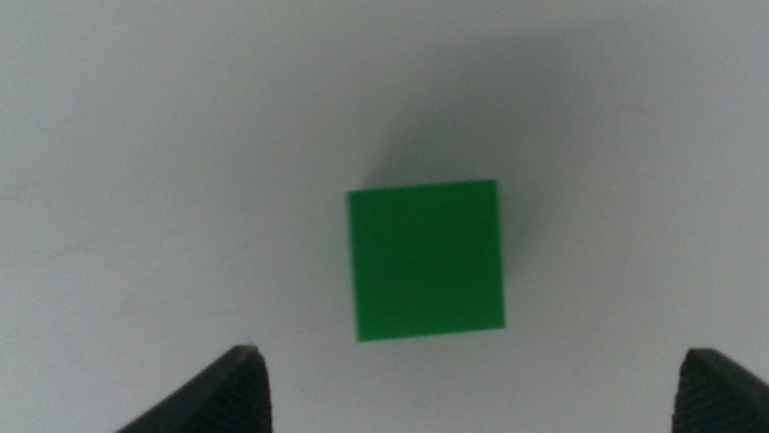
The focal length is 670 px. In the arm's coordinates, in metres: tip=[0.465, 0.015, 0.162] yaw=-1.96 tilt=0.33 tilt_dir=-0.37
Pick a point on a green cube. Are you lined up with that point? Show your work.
Green cube: pixel (424, 226)
Going straight down, the gripper lands at: (458, 306)
Error right in the image ≈ -0.012 m
Error up in the image ≈ 0.026 m
Image right, in the arm's axes = (cos(yaw), sin(yaw)) = (cos(-1.96), sin(-1.96)) = (-0.379, -0.925)
Image up, in the arm's axes = (-sin(yaw), cos(yaw)) = (0.925, -0.379)
Move = error right * image right + error up * image up = -0.012 * (-0.379, -0.925) + 0.026 * (0.925, -0.379) = (0.029, 0.001) m
New position = tip + move = (0.465, 0.015) + (0.029, 0.001) = (0.494, 0.016) m
Length of the move = sqrt(0.029^2 + 0.001^2) = 0.029 m
Lined up (within 0.02 m)? 0.029 >= 0.02, so no
